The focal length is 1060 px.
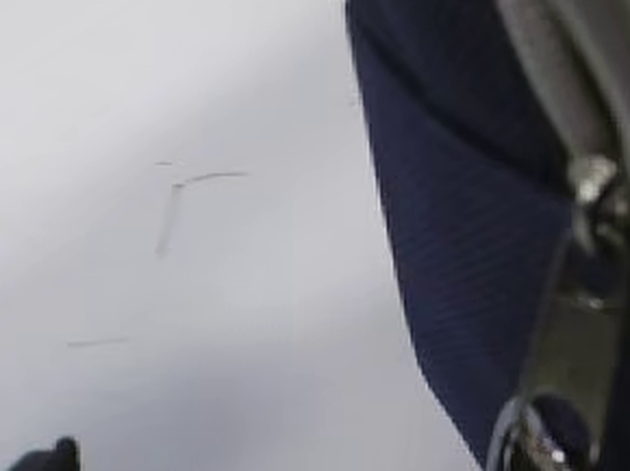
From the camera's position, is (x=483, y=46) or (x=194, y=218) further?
(x=194, y=218)

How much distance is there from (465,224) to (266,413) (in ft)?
0.394

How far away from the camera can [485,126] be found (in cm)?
10.2

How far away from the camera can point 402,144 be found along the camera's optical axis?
4.73 inches

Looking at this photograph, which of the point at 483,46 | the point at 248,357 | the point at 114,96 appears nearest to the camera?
the point at 483,46

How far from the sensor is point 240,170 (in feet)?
0.994

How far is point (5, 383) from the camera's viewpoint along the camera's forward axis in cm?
25.7

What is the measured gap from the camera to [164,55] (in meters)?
0.373

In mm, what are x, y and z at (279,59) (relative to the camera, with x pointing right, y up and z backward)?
(-12, 57, -350)

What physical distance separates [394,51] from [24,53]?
0.324 meters

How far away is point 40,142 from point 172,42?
6.4 cm

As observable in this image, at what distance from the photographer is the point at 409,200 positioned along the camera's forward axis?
0.127 meters

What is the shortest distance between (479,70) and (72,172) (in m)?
0.249

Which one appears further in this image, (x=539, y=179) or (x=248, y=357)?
(x=248, y=357)

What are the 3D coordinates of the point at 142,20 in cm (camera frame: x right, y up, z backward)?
(-6.4, 8.0, -40.1)

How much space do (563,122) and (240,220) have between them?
7.89 inches

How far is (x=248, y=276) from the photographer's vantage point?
0.866 feet

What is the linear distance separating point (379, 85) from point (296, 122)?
0.197 meters

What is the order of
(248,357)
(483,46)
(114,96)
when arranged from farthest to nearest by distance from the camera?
(114,96)
(248,357)
(483,46)

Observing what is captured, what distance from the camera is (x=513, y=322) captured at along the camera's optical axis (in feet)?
0.386

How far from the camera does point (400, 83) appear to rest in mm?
112

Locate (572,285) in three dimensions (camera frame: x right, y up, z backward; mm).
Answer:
(24, -5, -100)
